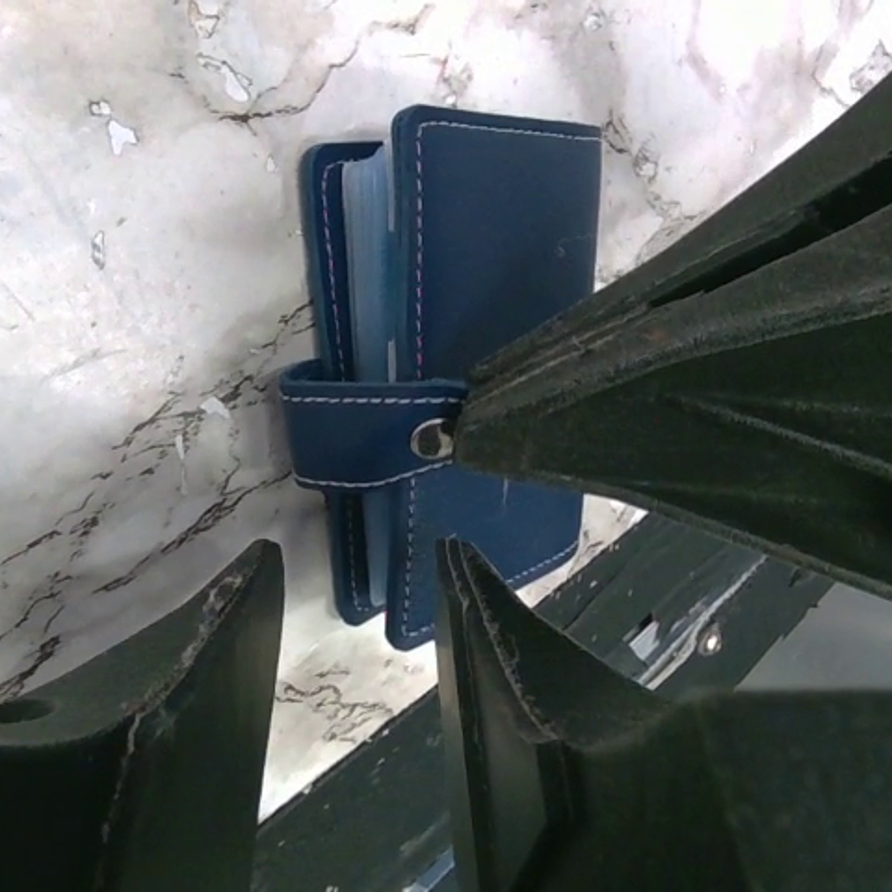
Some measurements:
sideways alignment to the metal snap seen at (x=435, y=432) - 0.013 m to the right
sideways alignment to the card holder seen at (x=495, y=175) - 0.025 m to the right
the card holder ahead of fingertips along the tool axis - 0.055 m
